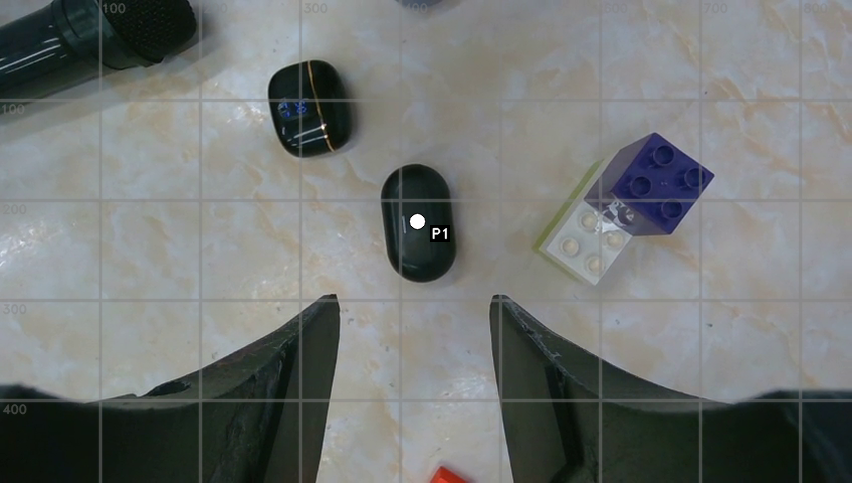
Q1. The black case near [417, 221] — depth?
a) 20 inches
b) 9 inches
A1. b) 9 inches

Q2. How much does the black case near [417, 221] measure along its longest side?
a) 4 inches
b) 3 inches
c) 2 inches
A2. b) 3 inches

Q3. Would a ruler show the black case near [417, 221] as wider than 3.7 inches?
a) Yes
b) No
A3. b) No

